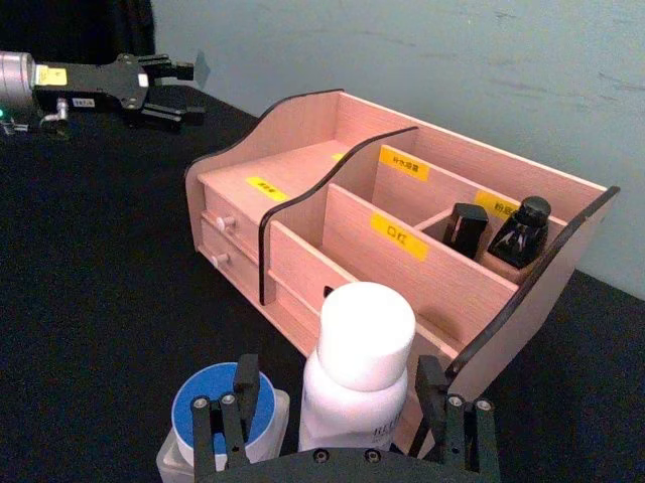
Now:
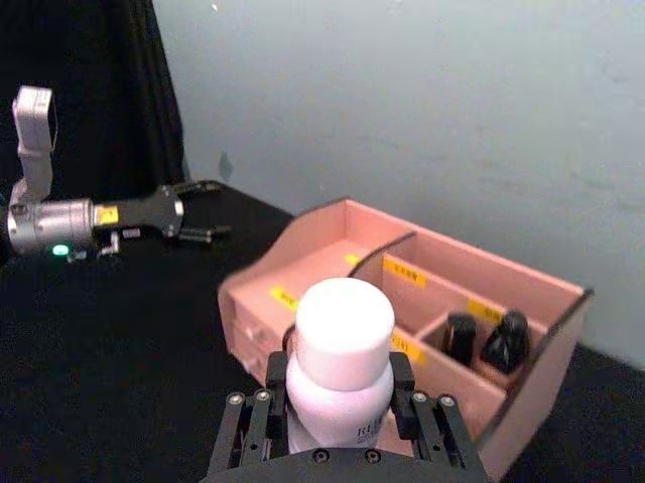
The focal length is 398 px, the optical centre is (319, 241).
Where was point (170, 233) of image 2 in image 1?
[131, 107]
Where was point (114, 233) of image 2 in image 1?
[61, 100]
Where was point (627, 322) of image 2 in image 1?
[627, 245]
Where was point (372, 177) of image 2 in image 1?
[367, 79]
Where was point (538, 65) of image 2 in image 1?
out of view
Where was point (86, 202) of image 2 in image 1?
[24, 56]
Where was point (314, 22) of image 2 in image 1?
out of view
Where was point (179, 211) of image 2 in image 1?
[144, 84]
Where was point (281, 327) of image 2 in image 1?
[258, 214]
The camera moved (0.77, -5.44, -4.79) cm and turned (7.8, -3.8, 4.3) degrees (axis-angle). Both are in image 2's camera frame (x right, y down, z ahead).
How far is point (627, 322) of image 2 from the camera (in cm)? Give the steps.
In image 1: (627, 245)
Lens distortion: small
Corrected for the turn = (627, 245) rotated by (-7.8, 3.8, -4.3) degrees = (675, 276)
Shift in x = 675 - 627 = 48 px
Pixels from centre = 675 - 319 = 356 px
Depth = (focal length * move right - pixels from centre * move ahead) / shift = (398 * 0.77 - 356 * (-4.79)) / 48 = (306.46 - (-1705.24)) / 48 = 2011.7 / 48 = 41.9 cm
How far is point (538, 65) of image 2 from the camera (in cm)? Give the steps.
In image 1: out of view, so can't triangulate
Depth ~ 39.3 cm
